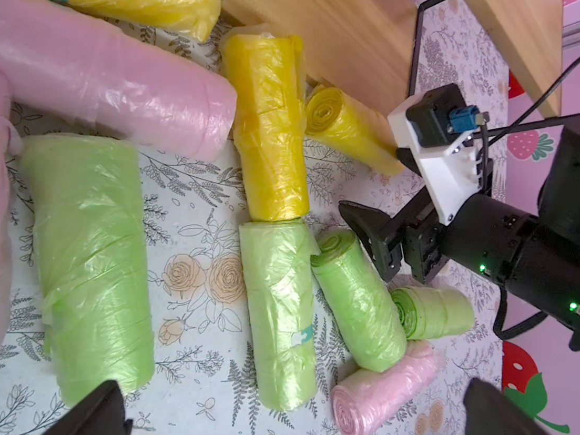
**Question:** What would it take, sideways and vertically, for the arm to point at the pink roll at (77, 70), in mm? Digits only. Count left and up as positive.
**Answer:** 120, 58

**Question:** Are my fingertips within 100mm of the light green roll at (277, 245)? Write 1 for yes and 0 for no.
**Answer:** 0

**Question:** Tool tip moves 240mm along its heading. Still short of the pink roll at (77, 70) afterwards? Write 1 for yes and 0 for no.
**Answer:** 0

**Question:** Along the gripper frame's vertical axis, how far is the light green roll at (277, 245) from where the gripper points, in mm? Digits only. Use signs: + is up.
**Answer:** -69

